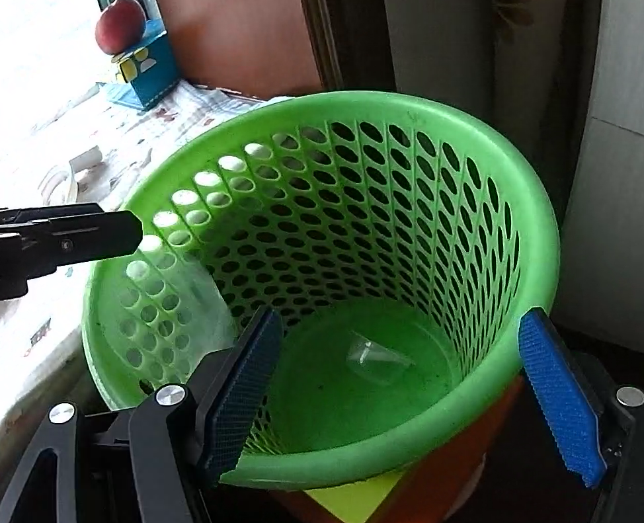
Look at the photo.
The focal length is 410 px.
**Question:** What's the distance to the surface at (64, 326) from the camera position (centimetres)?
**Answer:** 27.8cm, roughly.

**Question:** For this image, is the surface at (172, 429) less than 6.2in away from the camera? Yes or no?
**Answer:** yes

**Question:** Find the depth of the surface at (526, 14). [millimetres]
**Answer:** 421mm or so.

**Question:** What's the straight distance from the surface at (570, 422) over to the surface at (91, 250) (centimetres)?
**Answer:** Around 17.1cm.

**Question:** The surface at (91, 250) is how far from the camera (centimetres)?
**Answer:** 14.9cm or so.

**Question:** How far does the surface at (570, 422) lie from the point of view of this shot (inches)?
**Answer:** 2.8in from the camera.

